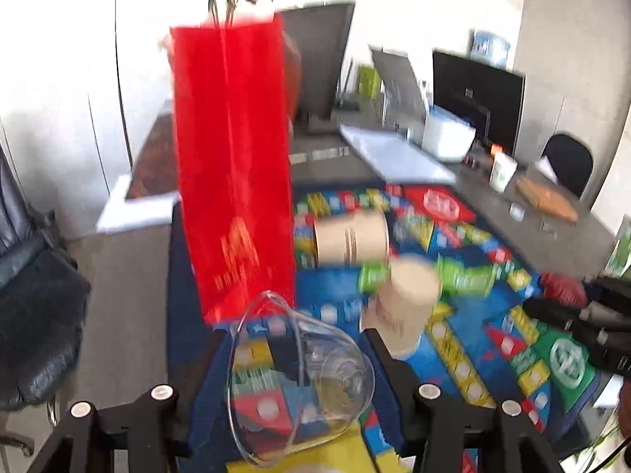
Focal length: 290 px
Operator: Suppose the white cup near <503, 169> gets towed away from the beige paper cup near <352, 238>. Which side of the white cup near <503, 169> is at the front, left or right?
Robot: Right
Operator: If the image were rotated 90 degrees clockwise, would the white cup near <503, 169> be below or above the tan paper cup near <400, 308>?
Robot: Below
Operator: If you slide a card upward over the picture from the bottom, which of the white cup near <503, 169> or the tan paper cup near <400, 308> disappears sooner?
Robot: The tan paper cup
